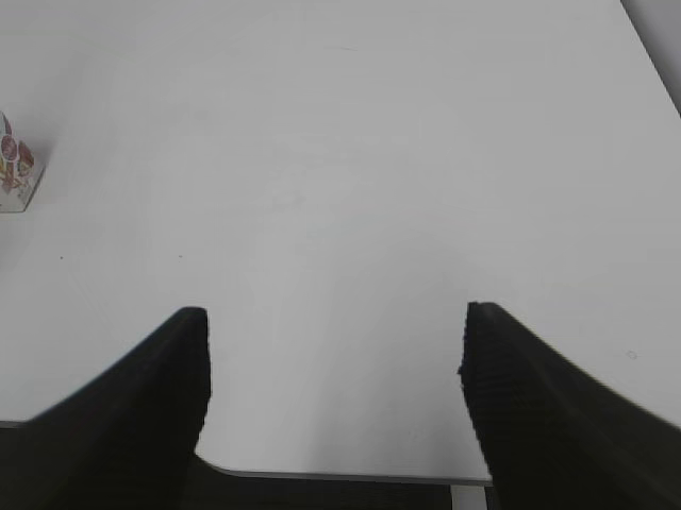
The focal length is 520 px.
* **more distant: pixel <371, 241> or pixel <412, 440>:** Pixel <371, 241>.
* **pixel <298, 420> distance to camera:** 13 inches.
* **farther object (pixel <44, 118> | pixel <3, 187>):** Pixel <44, 118>.
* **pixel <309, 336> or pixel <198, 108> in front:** Pixel <309, 336>.
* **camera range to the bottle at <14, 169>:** 16 inches.
